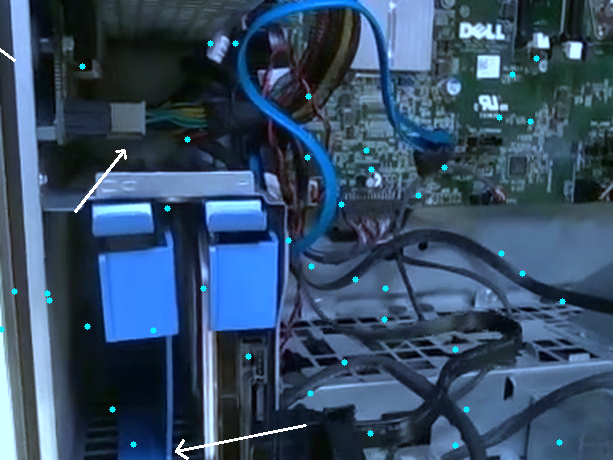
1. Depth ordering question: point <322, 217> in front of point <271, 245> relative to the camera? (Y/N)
N
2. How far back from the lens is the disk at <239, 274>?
182 millimeters
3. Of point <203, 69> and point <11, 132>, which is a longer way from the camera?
point <203, 69>
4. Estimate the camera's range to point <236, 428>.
196 millimeters
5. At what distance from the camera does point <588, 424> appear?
253 millimeters
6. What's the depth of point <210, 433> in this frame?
196 millimeters
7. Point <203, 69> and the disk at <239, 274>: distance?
123 millimeters
